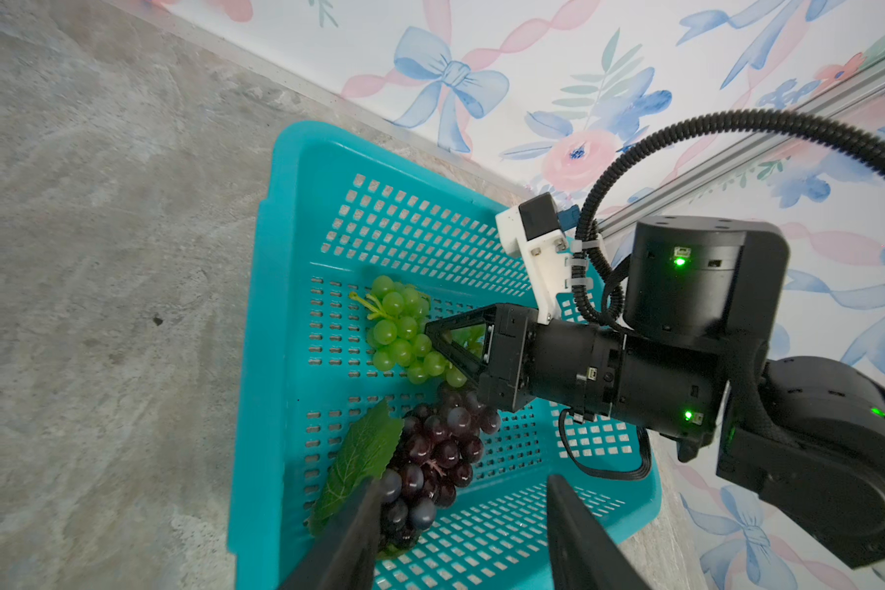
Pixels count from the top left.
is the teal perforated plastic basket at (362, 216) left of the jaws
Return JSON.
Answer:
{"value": true}
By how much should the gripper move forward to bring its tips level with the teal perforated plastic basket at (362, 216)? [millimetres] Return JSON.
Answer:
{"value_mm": 187}
